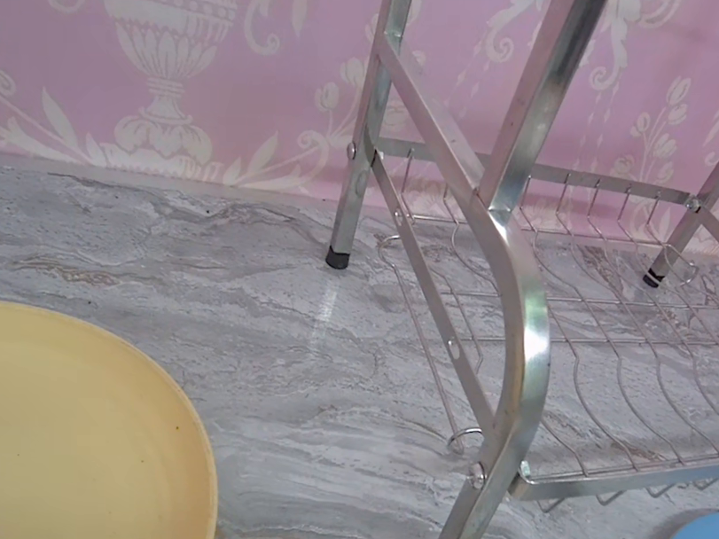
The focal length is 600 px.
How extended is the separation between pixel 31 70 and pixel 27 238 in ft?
0.389

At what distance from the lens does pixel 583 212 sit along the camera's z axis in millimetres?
569

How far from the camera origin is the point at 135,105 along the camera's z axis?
0.459 m

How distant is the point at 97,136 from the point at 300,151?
0.467 feet

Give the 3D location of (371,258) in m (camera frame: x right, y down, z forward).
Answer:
(0.012, -0.005, 0.455)

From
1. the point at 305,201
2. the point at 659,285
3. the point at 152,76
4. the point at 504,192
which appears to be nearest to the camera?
the point at 504,192

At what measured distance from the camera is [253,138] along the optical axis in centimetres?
48.9

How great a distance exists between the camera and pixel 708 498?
0.350 m

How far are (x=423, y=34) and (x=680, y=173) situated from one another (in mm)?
308

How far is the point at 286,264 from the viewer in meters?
0.423

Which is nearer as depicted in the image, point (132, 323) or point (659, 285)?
point (132, 323)

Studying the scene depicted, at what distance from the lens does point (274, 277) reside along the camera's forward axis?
409mm

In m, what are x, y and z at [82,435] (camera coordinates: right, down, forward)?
(-0.121, 0.071, 0.279)

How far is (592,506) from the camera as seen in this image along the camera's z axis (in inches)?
12.73

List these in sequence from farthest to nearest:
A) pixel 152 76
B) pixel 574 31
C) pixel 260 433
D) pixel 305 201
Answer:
pixel 305 201 → pixel 152 76 → pixel 260 433 → pixel 574 31

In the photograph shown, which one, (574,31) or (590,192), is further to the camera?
(590,192)

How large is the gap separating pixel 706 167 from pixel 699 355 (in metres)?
0.211

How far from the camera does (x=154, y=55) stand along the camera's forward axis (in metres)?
0.443

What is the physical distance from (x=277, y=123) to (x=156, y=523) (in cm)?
30.7

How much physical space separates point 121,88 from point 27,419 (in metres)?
0.246

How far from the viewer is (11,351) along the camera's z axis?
296mm

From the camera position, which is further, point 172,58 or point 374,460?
point 172,58

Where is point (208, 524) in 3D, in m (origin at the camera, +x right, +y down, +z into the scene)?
(-0.058, 0.095, 0.236)
